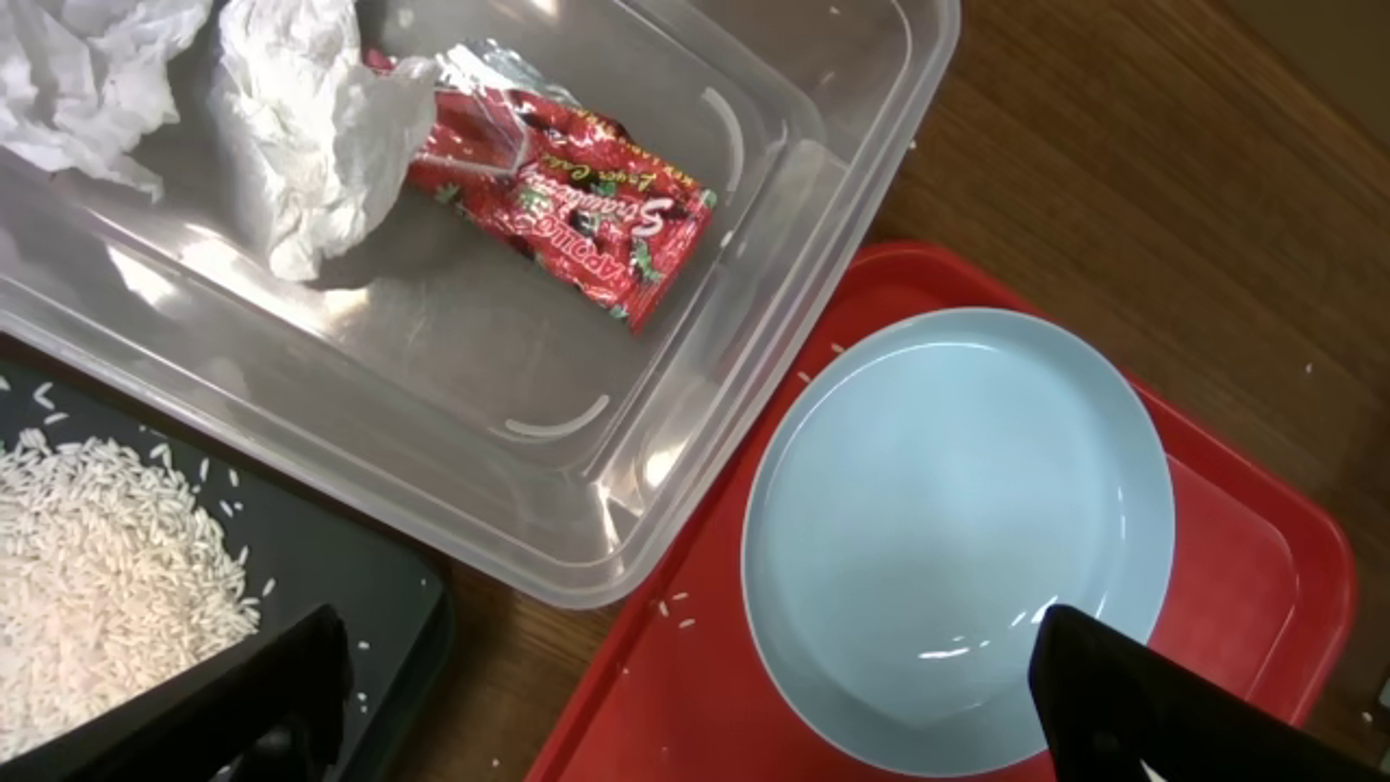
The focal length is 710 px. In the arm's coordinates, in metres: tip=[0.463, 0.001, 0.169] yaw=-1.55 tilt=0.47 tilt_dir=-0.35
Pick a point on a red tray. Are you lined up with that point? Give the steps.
Red tray: pixel (1262, 568)
Going straight down, the gripper lands at: (635, 525)
Gap right in the image ≈ 0.301 m
Gap up in the image ≈ -0.049 m
Image right, in the arm's axes = (cos(yaw), sin(yaw)) = (cos(-1.55), sin(-1.55)) = (0.021, -1.000)
Image up, in the arm's axes = (-sin(yaw), cos(yaw)) = (1.000, 0.021)
Move = gap right × image right + gap up × image up = 0.301 × (0.021, -1.000) + (-0.049) × (1.000, 0.021) = (-0.043, -0.302) m
Target = tip + move = (0.463, 0.001) + (-0.043, -0.302) = (0.420, -0.301) m
Length of the move = √((-0.043)² + (-0.302)²) = 0.305 m
Lined up (within 0.02 m)? 0.305 ≥ 0.02, so no
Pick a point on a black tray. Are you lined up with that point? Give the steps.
Black tray: pixel (402, 620)
Going straight down, the gripper lands at: (635, 525)
Gap right in the image ≈ -0.075 m
Gap up in the image ≈ -0.054 m
Image right, in the arm's axes = (cos(yaw), sin(yaw)) = (cos(-1.55), sin(-1.55)) = (0.021, -1.000)
Image up, in the arm's axes = (-sin(yaw), cos(yaw)) = (1.000, 0.021)
Move = gap right × image right + gap up × image up = -0.075 × (0.021, -1.000) + (-0.054) × (1.000, 0.021) = (-0.056, 0.074) m
Target = tip + move = (0.463, 0.001) + (-0.056, 0.074) = (0.407, 0.075) m
Length of the move = √((-0.056)² + 0.074²) = 0.093 m
Lined up (within 0.02 m)? 0.093 ≥ 0.02, so no
